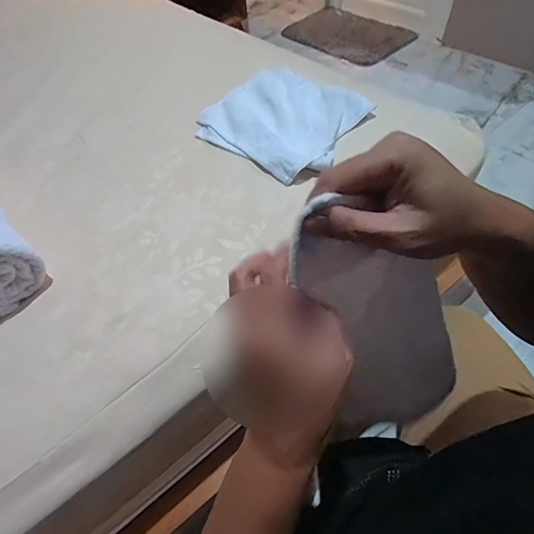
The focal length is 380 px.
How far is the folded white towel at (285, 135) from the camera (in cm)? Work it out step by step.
Endpoints: (214, 104), (329, 167)
Real size ≈ 22.1 cm
Size in pixels = √((329 − 214)² + (167 − 104)²) = 131 px
Depth = focal length × real size ÷ size in pixels = 380 × 22.1 ÷ 131 = 64.1 cm
